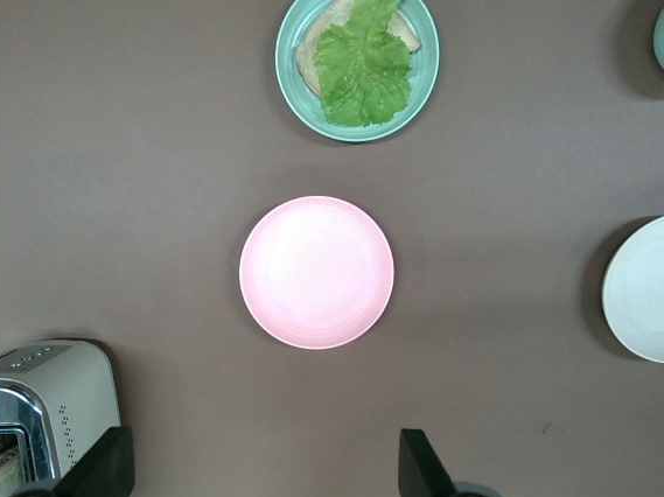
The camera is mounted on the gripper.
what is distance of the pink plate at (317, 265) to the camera About 60.6 centimetres.
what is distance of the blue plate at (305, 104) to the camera About 56.6 centimetres.
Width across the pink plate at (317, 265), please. About 20.1 centimetres.
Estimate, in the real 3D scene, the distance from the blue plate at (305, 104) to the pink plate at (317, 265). About 20.5 centimetres.
